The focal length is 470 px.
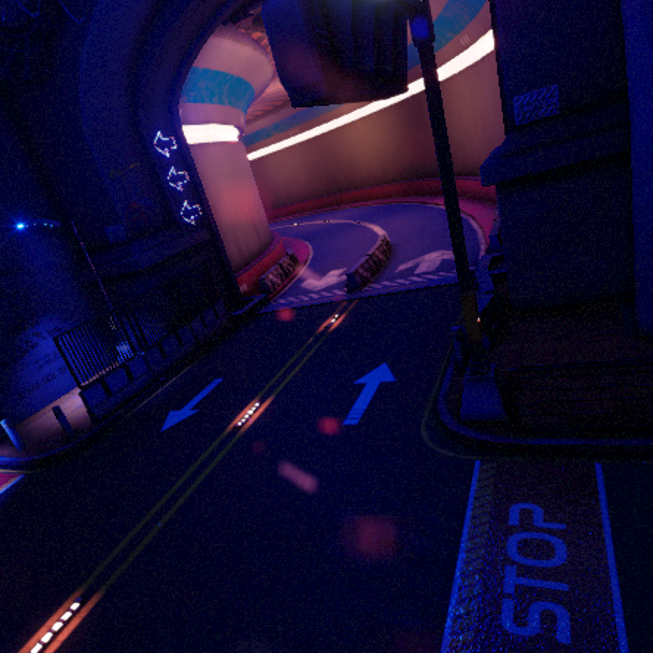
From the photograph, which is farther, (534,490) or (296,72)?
(534,490)

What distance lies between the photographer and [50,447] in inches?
516

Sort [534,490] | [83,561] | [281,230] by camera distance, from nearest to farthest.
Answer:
1. [534,490]
2. [83,561]
3. [281,230]

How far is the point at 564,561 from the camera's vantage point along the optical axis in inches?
233

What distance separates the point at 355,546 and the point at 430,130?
36.8 m

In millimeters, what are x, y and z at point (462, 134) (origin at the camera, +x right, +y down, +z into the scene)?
(9044, -12759, 33290)

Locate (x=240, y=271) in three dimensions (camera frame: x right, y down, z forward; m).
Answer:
(-4.54, -2.78, 24.60)

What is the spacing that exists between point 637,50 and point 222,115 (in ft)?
68.6

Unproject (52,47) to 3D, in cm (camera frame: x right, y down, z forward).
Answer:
(-893, -897, 1558)

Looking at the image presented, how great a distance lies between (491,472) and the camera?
7.76 meters

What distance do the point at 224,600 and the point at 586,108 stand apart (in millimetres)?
12404

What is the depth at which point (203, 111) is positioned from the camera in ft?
76.1

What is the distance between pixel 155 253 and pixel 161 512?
11.2 meters

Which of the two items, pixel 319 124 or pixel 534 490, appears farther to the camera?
pixel 319 124

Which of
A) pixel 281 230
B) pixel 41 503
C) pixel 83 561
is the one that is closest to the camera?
pixel 83 561

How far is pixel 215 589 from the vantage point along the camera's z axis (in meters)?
6.88

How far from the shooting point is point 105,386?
1454cm

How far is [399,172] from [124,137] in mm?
31166

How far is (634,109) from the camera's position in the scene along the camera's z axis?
351 inches

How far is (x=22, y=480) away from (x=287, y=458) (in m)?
7.90

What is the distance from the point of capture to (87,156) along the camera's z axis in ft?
55.2

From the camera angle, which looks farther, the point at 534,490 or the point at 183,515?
the point at 183,515

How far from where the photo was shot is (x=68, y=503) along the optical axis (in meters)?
10.3
